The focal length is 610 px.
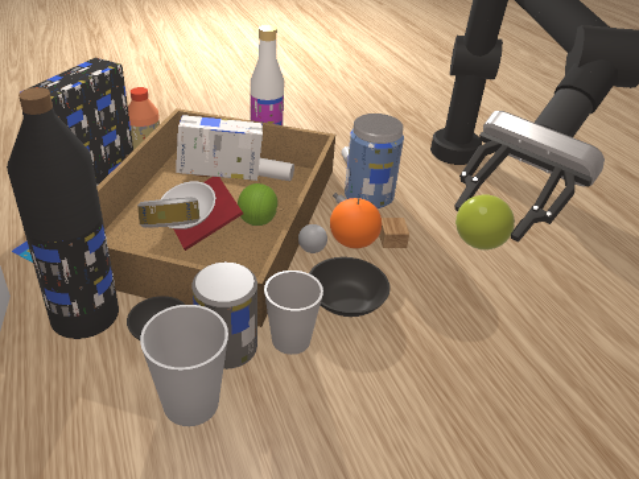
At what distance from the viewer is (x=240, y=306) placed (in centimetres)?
66.3

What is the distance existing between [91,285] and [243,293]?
0.19 meters

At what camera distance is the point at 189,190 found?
926mm

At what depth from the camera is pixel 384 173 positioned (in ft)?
3.14

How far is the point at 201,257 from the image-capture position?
0.87 m

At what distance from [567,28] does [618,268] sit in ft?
1.18

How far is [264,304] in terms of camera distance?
0.77 m

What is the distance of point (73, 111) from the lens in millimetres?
839

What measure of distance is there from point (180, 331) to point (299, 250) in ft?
0.95

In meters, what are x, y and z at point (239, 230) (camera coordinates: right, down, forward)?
(-0.125, -0.014, 0.931)

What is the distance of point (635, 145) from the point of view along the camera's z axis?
122.7 cm

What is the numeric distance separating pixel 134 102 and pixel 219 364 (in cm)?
57.7

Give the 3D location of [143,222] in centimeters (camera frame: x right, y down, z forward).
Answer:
(-24.2, -2.3, 81.5)

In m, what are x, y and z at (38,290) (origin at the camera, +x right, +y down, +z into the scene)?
(-0.383, 0.071, 0.800)

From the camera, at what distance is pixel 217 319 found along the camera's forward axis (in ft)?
2.10

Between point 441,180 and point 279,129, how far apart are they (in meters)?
0.30

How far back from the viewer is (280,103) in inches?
41.84
